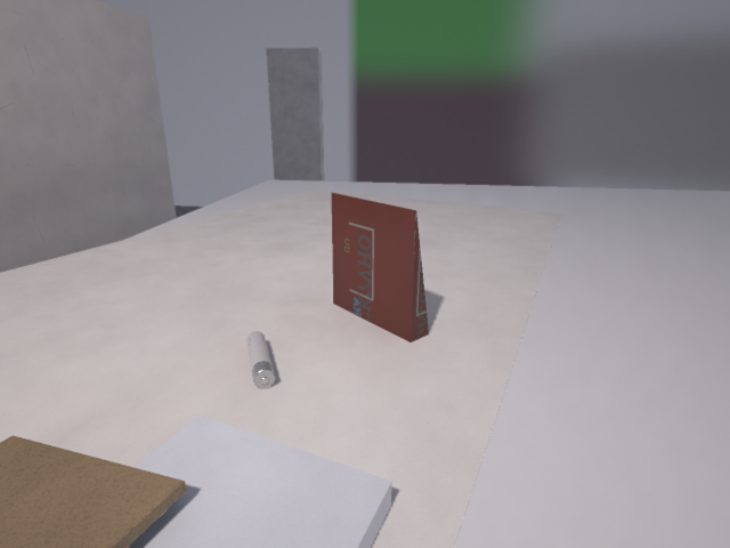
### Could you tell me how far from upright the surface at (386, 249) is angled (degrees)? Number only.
0

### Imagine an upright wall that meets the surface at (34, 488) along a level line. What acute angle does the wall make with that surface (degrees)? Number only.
81

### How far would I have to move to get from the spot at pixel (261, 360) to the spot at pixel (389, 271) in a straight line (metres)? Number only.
0.090

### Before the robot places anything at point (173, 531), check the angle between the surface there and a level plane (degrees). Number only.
0

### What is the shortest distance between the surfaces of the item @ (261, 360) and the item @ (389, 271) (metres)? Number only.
0.067

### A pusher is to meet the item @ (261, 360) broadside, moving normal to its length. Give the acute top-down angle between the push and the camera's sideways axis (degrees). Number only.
19

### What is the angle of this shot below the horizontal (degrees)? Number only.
20

